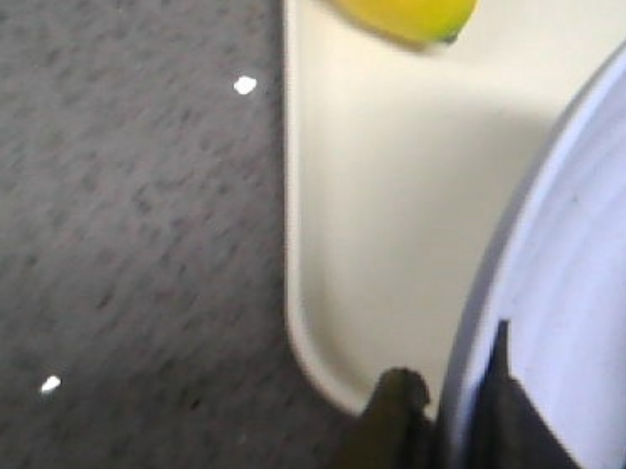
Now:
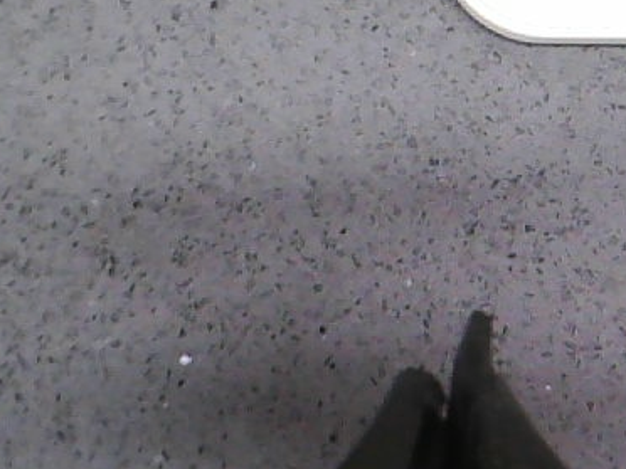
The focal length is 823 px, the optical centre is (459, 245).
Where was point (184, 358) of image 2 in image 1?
out of view
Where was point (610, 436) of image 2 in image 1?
out of view
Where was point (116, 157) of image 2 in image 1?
out of view
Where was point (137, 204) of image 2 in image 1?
out of view
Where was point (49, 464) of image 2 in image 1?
out of view
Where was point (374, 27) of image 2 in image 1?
[195, 401]
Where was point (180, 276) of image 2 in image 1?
out of view
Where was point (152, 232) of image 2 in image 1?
out of view
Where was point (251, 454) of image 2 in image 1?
out of view
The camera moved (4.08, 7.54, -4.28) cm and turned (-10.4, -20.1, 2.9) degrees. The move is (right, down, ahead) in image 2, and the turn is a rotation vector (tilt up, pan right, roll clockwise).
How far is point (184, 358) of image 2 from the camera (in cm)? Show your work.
Match in image 1: out of view, so can't triangulate
Depth by eye ≈ 25.0 cm
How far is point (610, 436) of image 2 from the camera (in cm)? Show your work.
Match in image 1: out of view, so can't triangulate
Depth by eye ≈ 26.3 cm
